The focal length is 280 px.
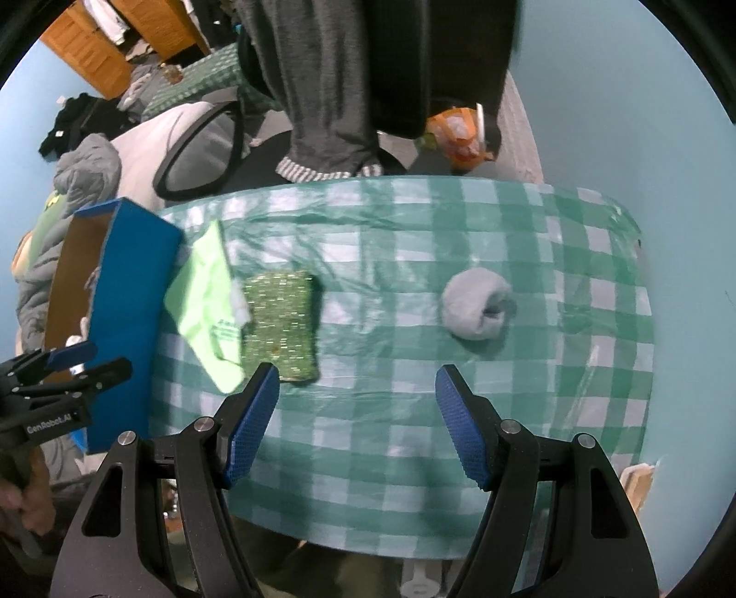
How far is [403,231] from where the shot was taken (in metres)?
0.262

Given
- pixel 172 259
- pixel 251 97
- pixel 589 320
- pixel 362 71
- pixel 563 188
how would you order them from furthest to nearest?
pixel 251 97
pixel 362 71
pixel 172 259
pixel 563 188
pixel 589 320

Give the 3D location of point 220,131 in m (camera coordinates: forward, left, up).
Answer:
(0.988, 0.595, 0.731)

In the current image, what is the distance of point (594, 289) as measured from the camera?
206 millimetres

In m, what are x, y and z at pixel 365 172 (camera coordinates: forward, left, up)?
(0.500, -0.018, 0.238)

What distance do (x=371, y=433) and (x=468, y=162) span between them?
28.88 inches

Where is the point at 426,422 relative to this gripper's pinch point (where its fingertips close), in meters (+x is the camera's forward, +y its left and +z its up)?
(0.093, -0.059, -0.070)

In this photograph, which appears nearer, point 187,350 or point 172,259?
point 187,350

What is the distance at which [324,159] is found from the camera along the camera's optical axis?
1.797ft

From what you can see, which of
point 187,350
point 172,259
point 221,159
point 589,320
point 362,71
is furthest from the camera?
point 221,159

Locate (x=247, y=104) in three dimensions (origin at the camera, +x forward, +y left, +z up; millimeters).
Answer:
(1176, 581, 1037)

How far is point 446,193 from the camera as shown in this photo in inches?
10.22

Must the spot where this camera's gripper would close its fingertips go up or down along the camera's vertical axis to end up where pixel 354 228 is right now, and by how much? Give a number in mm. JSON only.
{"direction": "up", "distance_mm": 105}

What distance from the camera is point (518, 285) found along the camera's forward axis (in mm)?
227

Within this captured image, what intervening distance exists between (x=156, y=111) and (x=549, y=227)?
6.625ft

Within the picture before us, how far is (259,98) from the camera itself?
1.194 m

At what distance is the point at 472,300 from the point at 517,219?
0.383 feet

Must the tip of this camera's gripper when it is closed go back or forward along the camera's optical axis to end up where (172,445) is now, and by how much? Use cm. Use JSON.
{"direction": "back", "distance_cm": 6.2}

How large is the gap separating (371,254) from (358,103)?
1.104 ft

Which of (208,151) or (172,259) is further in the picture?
(208,151)

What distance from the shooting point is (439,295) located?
0.243 meters

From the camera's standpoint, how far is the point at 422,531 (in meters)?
0.197

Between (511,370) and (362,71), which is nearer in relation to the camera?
(511,370)

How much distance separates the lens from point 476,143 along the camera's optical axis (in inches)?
25.49

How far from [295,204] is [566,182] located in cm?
50.5

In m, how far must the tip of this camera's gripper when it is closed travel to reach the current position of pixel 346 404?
0.126

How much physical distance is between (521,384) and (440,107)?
3.089ft
